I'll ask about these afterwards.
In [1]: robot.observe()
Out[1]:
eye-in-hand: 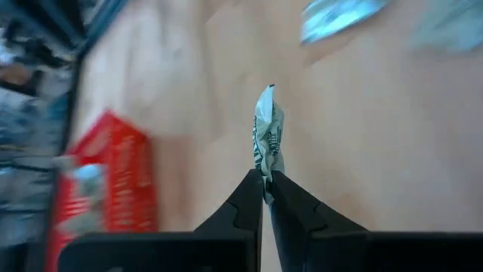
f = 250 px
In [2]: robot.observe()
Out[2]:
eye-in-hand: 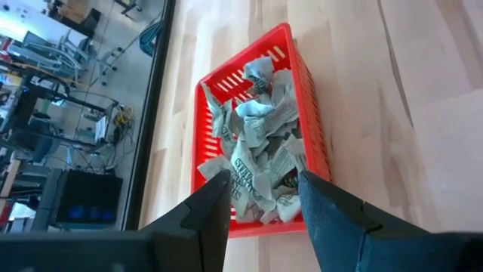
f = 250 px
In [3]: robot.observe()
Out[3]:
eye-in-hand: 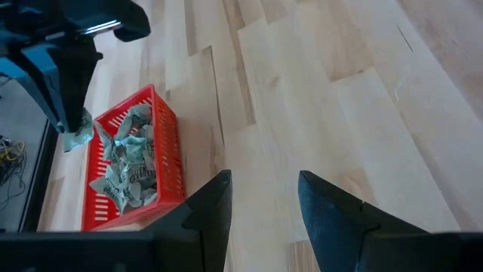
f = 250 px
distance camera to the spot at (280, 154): 24.9 centimetres
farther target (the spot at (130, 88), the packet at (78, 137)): the spot at (130, 88)
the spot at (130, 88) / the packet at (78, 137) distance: 21.6 centimetres
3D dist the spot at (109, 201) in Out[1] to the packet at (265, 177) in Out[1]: 16.8 centimetres
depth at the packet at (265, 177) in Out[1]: 9.7 centimetres
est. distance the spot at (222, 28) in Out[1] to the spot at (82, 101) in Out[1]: 41.5 centimetres
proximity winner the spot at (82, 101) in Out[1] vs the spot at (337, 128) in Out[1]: the spot at (337, 128) in Out[1]
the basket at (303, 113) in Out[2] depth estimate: 15.3 centimetres
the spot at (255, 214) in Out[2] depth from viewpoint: 19.4 centimetres
